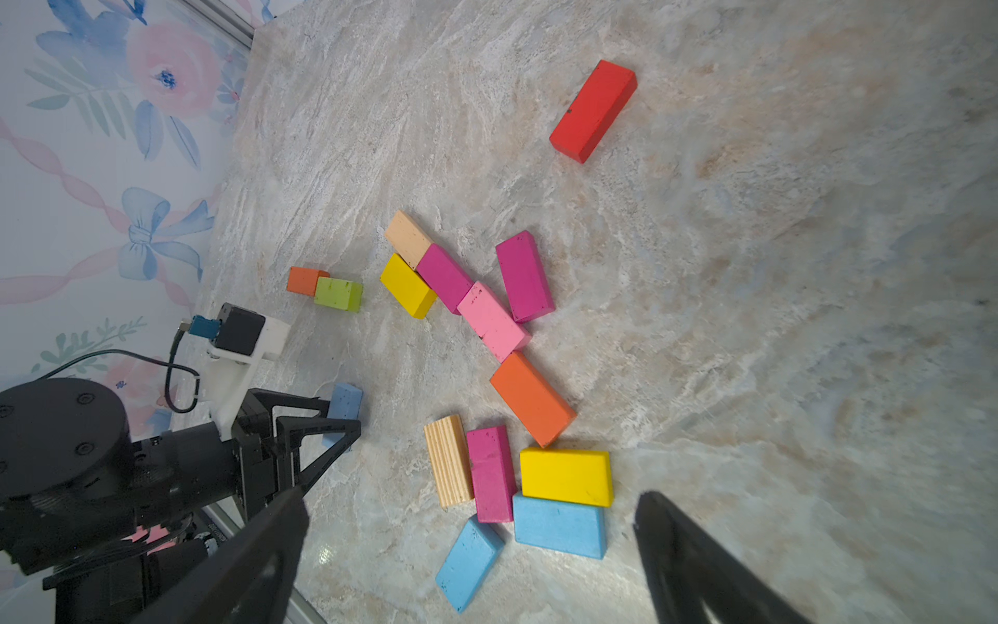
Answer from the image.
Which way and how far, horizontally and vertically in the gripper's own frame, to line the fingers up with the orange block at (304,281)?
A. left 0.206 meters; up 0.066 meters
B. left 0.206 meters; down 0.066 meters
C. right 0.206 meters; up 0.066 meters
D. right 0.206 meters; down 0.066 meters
B

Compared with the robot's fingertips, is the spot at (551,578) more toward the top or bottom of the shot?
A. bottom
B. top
A

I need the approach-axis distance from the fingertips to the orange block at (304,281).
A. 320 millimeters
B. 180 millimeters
A

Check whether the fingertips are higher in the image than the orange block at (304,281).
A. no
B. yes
A

